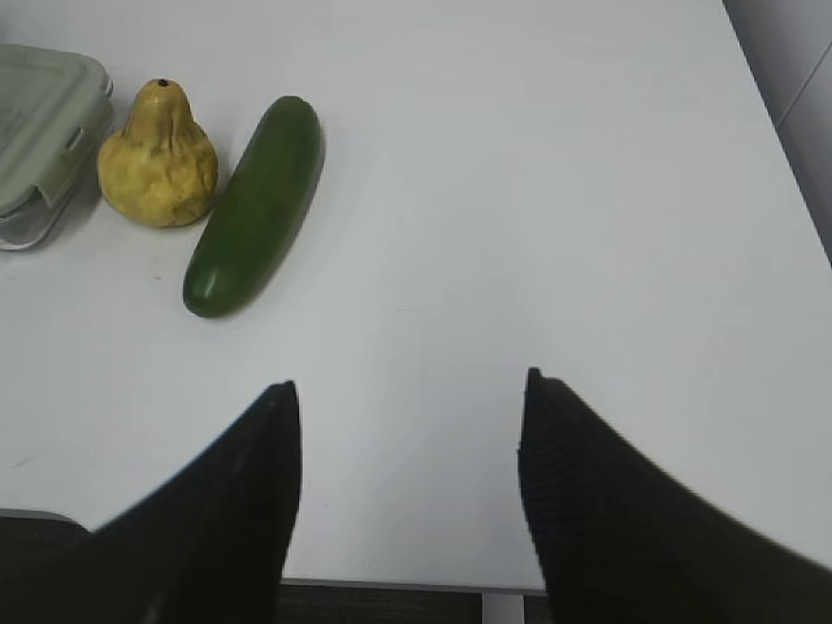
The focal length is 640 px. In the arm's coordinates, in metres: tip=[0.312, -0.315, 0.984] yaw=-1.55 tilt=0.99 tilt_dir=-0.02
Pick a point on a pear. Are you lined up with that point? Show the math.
Pear: at (156, 156)
Spot straight below the gripper: (377, 588)
Offset right in the picture ≈ -0.134 m
Offset up in the picture ≈ 0.224 m
Picture right, in the arm's axes = (cos(yaw), sin(yaw)) = (cos(-1.55), sin(-1.55)) = (0.021, -1.000)
Picture up, in the arm's axes = (-sin(yaw), cos(yaw)) = (1.000, 0.021)
Move = offset right * picture right + offset up * picture up = -0.134 * (0.021, -1.000) + 0.224 * (1.000, 0.021) = (0.221, 0.139) m
New position = tip + move = (0.312, -0.315) + (0.221, 0.139) = (0.533, -0.176) m
Distance to move = sqrt(0.221^2 + 0.139^2) = 0.261 m
Lined up (within 0.02 m)? 0.261 >= 0.02, so no
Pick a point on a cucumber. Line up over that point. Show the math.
Cucumber: at (254, 206)
Spot straight below the gripper: (377, 588)
Offset right in the picture ≈ -0.079 m
Offset up in the picture ≈ 0.205 m
Picture right, in the arm's axes = (cos(yaw), sin(yaw)) = (cos(-1.55), sin(-1.55)) = (0.021, -1.000)
Picture up, in the arm's axes = (-sin(yaw), cos(yaw)) = (1.000, 0.021)
Move = offset right * picture right + offset up * picture up = -0.079 * (0.021, -1.000) + 0.205 * (1.000, 0.021) = (0.203, 0.083) m
New position = tip + move = (0.312, -0.315) + (0.203, 0.083) = (0.515, -0.232) m
Distance to move = sqrt(0.203^2 + 0.083^2) = 0.219 m
Lined up to begin with (within 0.02 m)? 0.219 >= 0.02, so no
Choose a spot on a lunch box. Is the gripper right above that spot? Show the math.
Lunch box: at (40, 122)
Spot straight below the gripper: (377, 588)
Offset right in the picture ≈ -0.206 m
Offset up in the picture ≈ 0.247 m
Picture right, in the arm's axes = (cos(yaw), sin(yaw)) = (cos(-1.55), sin(-1.55)) = (0.021, -1.000)
Picture up, in the arm's axes = (-sin(yaw), cos(yaw)) = (1.000, 0.021)
Move = offset right * picture right + offset up * picture up = -0.206 * (0.021, -1.000) + 0.247 * (1.000, 0.021) = (0.243, 0.211) m
New position = tip + move = (0.312, -0.315) + (0.243, 0.211) = (0.555, -0.104) m
Distance to move = sqrt(0.243^2 + 0.211^2) = 0.322 m
Lined up (within 0.02 m)? 0.322 >= 0.02, so no
